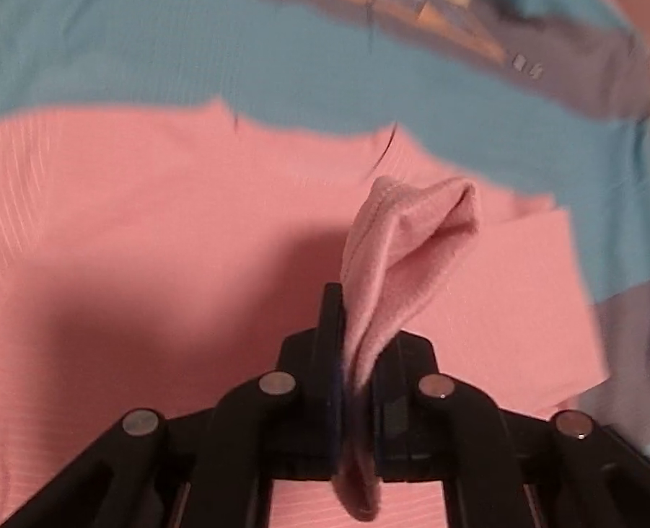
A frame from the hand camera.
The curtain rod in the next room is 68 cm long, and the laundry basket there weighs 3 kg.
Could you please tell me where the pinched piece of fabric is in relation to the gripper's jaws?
It is between the two jaws of the gripper.
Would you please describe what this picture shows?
A black gripper is pinching a piece of pink fabric above a pink garment, with blue and grey fabric behind it.
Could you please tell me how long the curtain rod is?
68 cm
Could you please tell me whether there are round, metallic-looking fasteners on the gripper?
Yes, there are.
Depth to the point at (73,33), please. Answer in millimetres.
around 226 mm
